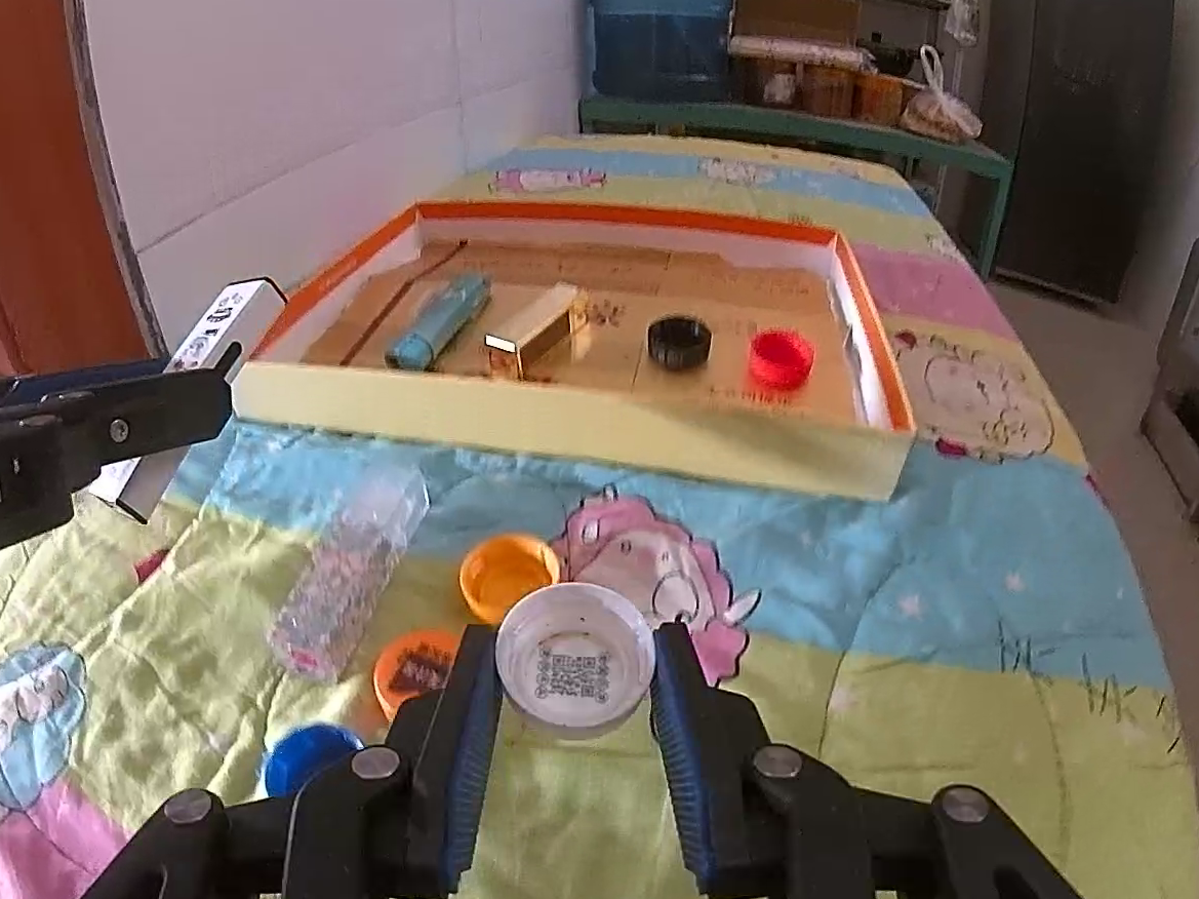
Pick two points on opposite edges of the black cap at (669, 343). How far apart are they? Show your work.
True span ≈ 3.0 cm
Endpoints: (647, 343), (711, 343)
Span in the image = 711 − 647 = 64 px
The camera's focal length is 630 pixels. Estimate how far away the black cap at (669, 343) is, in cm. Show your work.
Depth = focal length × true span ÷ span in the image = 630 × 3.0 ÷ 64 = 29.5 cm
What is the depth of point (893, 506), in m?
0.22
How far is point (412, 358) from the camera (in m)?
0.29
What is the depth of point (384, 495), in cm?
21.2
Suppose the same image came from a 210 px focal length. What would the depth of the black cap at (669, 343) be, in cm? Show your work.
Depth = focal length × true span ÷ span in the image = 210 × 3.0 ÷ 64 = 9.8 cm
